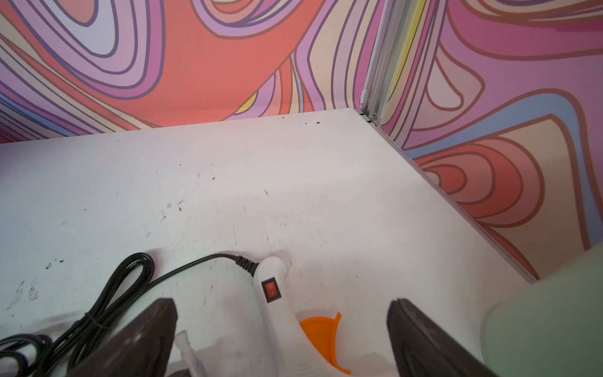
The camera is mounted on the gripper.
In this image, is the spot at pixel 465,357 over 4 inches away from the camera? No.
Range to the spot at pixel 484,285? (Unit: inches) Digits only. 8.1
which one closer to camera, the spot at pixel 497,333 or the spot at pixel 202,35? spot at pixel 497,333
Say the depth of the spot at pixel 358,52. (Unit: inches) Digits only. 16.3
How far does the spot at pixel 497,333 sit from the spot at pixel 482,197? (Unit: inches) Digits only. 7.0
